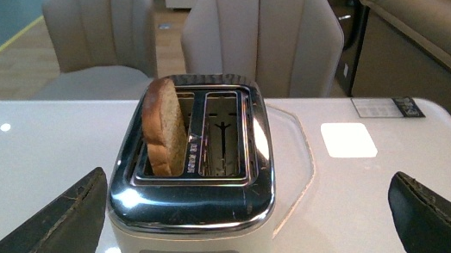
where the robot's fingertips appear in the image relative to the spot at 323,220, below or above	above
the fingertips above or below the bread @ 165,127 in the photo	below
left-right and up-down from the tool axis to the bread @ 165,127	6.1 centimetres left / 11.5 centimetres down
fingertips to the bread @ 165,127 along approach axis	20.0 centimetres
